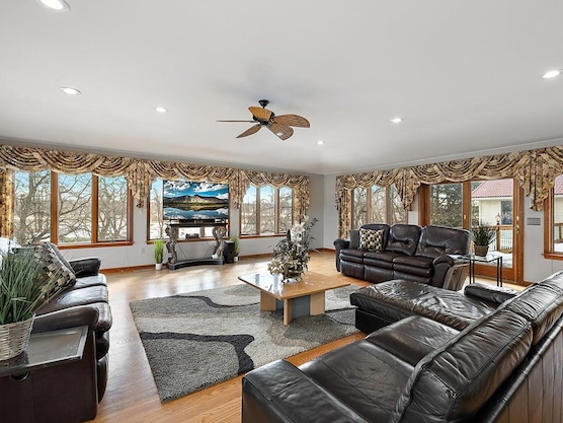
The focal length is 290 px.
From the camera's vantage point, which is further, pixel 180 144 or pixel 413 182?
pixel 413 182

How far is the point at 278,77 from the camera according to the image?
2.67 meters

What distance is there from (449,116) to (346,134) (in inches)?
58.1

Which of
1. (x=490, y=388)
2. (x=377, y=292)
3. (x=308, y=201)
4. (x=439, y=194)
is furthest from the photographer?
(x=308, y=201)

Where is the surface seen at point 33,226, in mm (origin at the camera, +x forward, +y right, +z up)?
(5342, -4393, -270)

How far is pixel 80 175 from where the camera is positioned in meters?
5.73

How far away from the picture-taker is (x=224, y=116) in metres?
3.77

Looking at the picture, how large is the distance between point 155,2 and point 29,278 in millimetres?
1674

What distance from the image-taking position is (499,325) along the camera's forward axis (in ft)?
3.72

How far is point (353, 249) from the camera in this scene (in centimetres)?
555

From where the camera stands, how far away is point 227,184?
284 inches

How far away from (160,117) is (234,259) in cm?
391

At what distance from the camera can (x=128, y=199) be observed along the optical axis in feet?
20.2

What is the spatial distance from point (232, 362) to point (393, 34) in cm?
282

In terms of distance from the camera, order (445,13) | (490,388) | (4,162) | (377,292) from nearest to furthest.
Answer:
(490,388), (445,13), (377,292), (4,162)

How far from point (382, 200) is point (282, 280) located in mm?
4682

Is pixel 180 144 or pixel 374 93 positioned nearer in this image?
pixel 374 93

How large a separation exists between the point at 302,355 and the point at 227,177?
5.21m

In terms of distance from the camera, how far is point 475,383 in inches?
33.6

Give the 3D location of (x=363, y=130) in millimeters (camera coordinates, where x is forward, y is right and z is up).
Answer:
(4367, 1253, 1238)

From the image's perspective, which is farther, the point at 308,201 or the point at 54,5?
the point at 308,201

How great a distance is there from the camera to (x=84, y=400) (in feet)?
5.97

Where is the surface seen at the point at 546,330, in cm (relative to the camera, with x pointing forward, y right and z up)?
(135, 129, -57)
